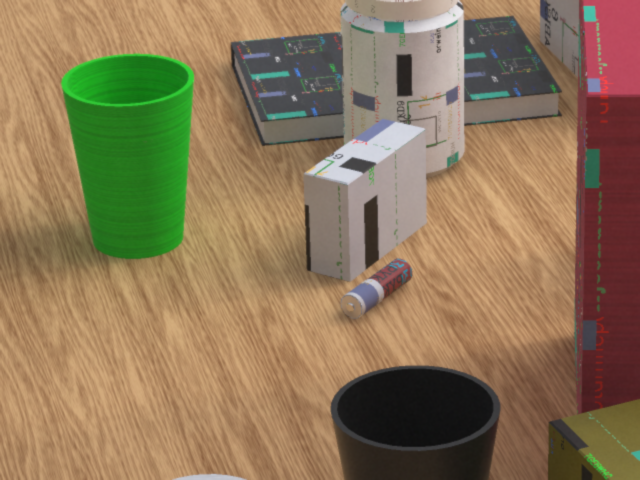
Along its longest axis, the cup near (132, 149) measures 12 cm.
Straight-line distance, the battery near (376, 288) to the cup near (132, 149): 16 cm.
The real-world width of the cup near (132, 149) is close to 6 cm.
